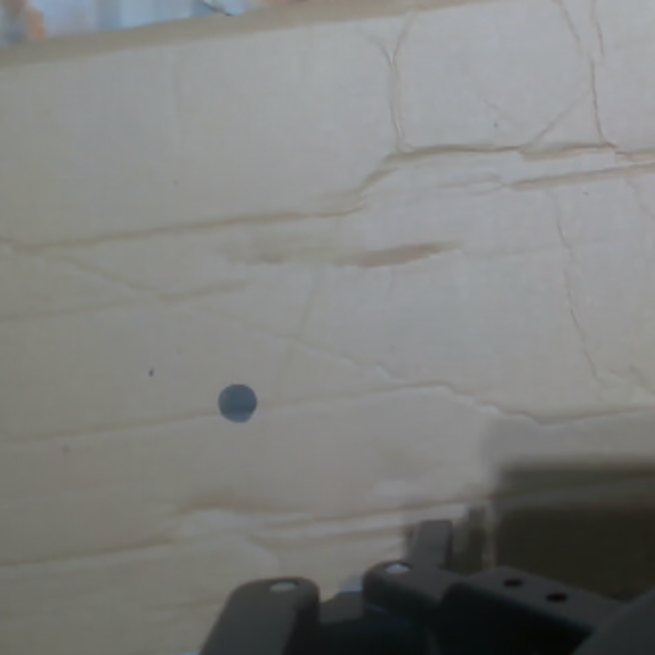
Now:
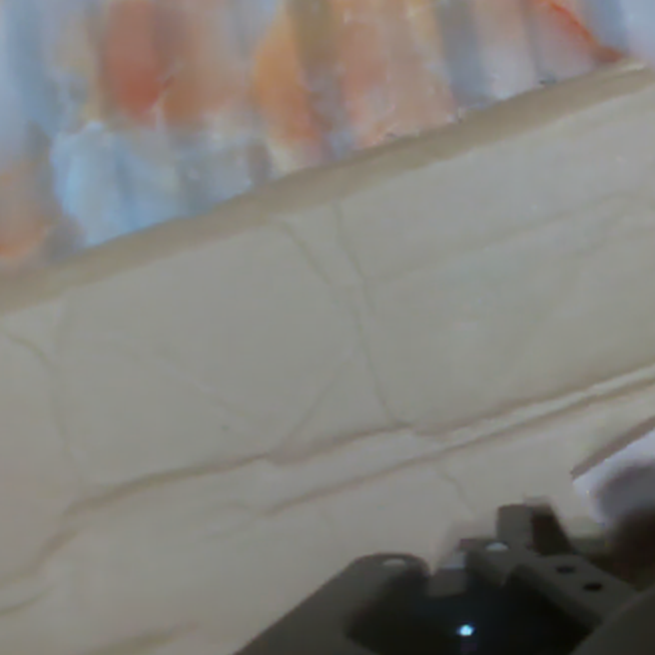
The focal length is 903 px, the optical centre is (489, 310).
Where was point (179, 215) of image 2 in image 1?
out of view
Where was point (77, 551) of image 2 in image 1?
[384, 184]
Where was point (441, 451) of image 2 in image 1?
[629, 165]
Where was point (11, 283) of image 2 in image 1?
[363, 1]
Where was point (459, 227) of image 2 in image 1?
out of view
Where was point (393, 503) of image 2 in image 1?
[592, 192]
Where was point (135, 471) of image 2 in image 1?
[430, 140]
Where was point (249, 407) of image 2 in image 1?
[511, 113]
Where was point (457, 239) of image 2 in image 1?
out of view
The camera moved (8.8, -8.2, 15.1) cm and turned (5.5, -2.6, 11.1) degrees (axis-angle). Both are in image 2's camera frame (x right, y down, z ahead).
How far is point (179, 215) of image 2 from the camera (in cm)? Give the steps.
Same point in image 1: out of view, so can't triangulate
Depth by eye ≈ 28.6 cm
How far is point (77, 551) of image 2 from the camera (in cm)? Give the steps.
Same point in image 1: (384, 184)
Lens distortion: small
Corrected for the turn = (384, 184) rotated by (-5.5, 2.6, -11.1) degrees = (412, 290)
Disparity in x = 412 - 77 = 335 px
Pixels from centre = 412 - 489 = -77 px
Depth = (focal length * move right - pixels from centre * move ahead) / disparity = (903 * 8.8 - (-77) * 15.1) / 335 = (7946.4 - (-1162.7)) / 335 = 9109.1 / 335 = 27.2 cm
